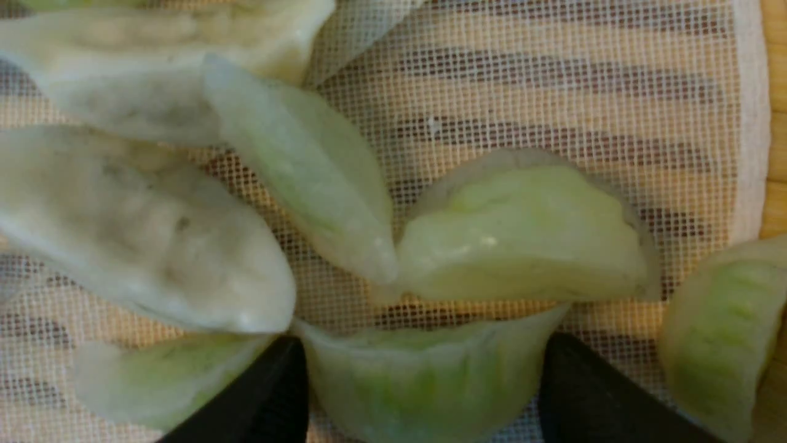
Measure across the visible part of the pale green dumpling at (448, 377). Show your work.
Actual span ≈ 4.5 cm
Opposite edges: (311, 386), (540, 372)
Span in the image = √((540 - 311)² + (386 - 372)²) = 229 px
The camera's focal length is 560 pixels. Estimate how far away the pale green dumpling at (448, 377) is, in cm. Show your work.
Depth = focal length × actual span / span in the image = 560 × 4.5 / 229 = 11.0 cm
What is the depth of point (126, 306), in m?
0.101
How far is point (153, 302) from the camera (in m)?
0.098
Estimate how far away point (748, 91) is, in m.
0.113
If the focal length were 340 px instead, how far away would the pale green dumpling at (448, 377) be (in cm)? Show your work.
Depth = focal length × actual span / span in the image = 340 × 4.5 / 229 = 6.7 cm
